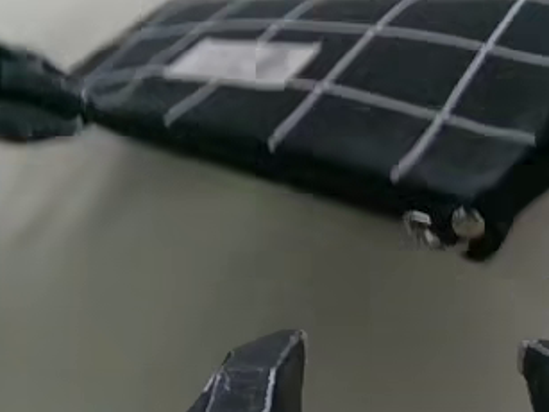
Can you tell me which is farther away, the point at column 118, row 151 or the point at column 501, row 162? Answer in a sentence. The point at column 118, row 151 is more distant.
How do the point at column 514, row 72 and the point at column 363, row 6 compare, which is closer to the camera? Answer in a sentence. The point at column 514, row 72 is nearer.
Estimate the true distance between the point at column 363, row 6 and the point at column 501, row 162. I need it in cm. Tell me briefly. Roughly 11.8 centimeters.
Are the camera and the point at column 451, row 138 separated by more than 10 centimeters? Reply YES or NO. YES
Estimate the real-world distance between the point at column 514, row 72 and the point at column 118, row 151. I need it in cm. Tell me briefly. Best guess: 17.2 centimeters.
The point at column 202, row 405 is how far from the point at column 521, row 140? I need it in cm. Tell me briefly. Roughly 14.0 centimeters in a straight line.
